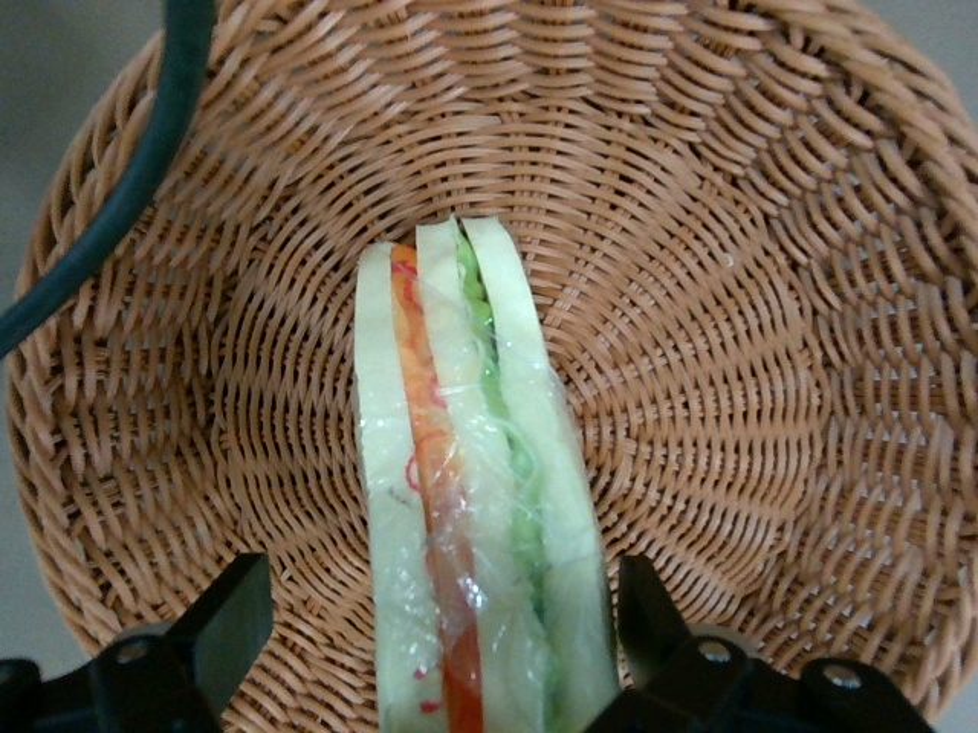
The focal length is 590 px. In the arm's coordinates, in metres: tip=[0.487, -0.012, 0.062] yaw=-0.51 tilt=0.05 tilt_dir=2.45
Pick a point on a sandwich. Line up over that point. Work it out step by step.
Sandwich: pixel (466, 504)
Where the gripper would land: (449, 564)
Error right in the picture ≈ 0.008 m
Error up in the picture ≈ 0.030 m
Picture right, in the arm's axes = (cos(yaw), sin(yaw)) = (cos(-0.51), sin(-0.51)) = (0.873, -0.488)
Picture up, in the arm's axes = (-sin(yaw), cos(yaw)) = (0.488, 0.873)
Move = error right × picture right + error up × picture up = 0.008 × (0.873, -0.488) + 0.030 × (0.488, 0.873) = (0.022, 0.022) m
Target = tip + move = (0.487, -0.012) + (0.022, 0.022) = (0.509, 0.010) m
Length of the move = √(0.022² + 0.022²) = 0.031 m
Lined up before moving (within 0.02 m)? 0.031 ≥ 0.02, so no
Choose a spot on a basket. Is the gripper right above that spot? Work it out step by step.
Basket: pixel (734, 304)
Where the gripper would land: (449, 564)
Error right in the picture ≈ 0.091 m
Error up in the picture ≈ 0.068 m
Picture right, in the arm's axes = (cos(yaw), sin(yaw)) = (cos(-0.51), sin(-0.51)) = (0.873, -0.488)
Picture up, in the arm's axes = (-sin(yaw), cos(yaw)) = (0.488, 0.873)
Move = error right × picture right + error up × picture up = 0.091 × (0.873, -0.488) + 0.068 × (0.488, 0.873) = (0.113, 0.015) m
Target = tip + move = (0.487, -0.012) + (0.113, 0.015) = (0.600, 0.003) m
Length of the move = √(0.113² + 0.015²) = 0.114 m
Lined up (within 0.02 m)? 0.114 ≥ 0.02, so no
